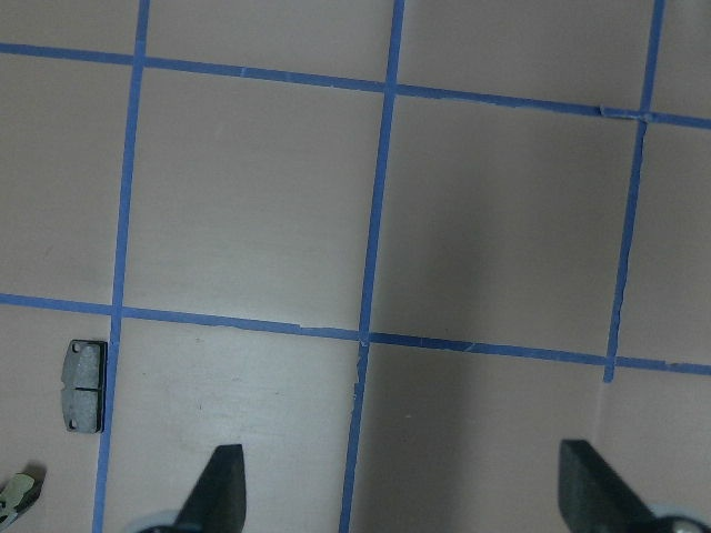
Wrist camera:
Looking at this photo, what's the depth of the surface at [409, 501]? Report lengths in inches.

20.0

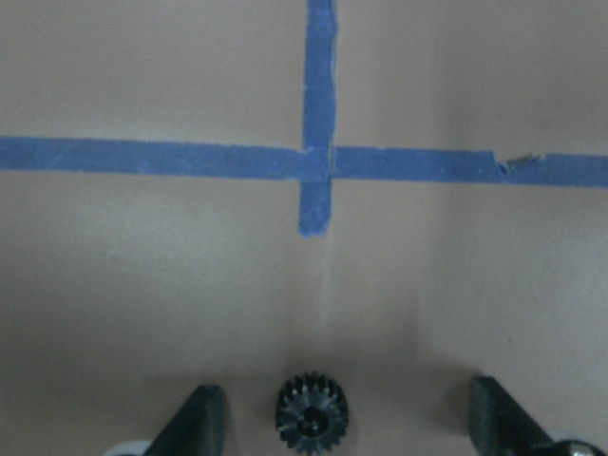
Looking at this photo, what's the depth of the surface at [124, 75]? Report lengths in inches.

5.2

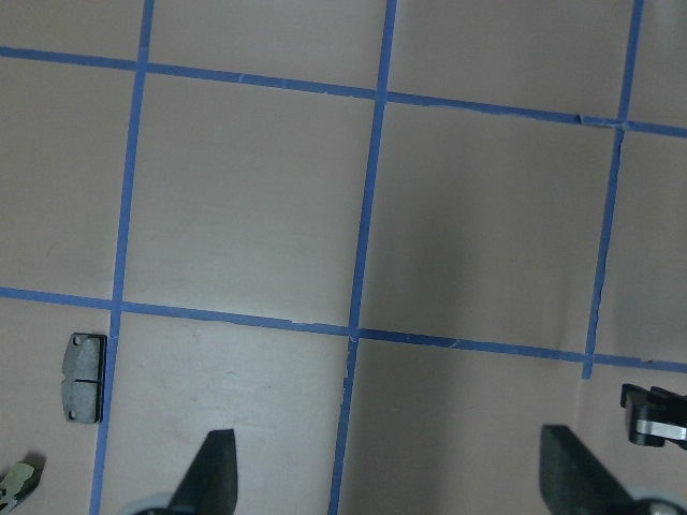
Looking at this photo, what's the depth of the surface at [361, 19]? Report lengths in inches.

19.5

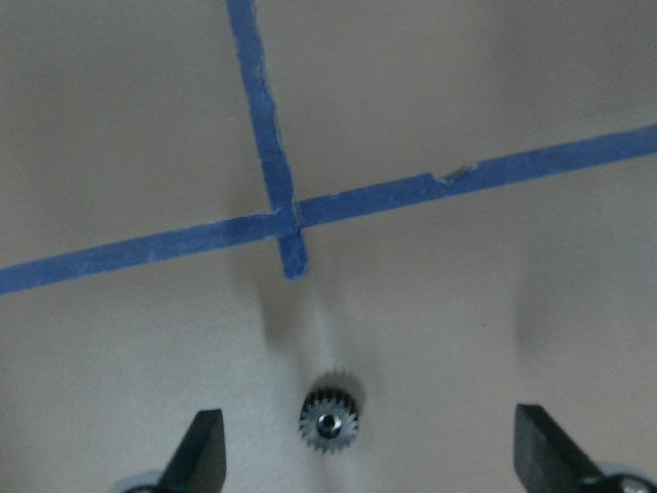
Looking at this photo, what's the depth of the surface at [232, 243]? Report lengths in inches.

7.0

